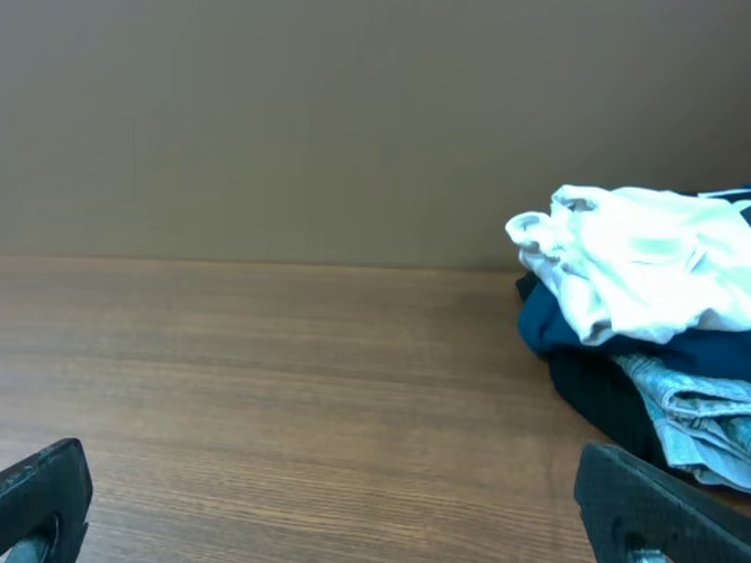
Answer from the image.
Give the along-axis distance from the fingertip plane to the black garment at (x=593, y=385).
A. 53 millimeters
B. 87 millimeters
C. 143 millimeters
D. 234 millimeters
Answer: D
how far sideways is the black garment at (x=593, y=385) from the tool tip
A. 181 millimeters to the left
B. 181 millimeters to the right
Answer: B
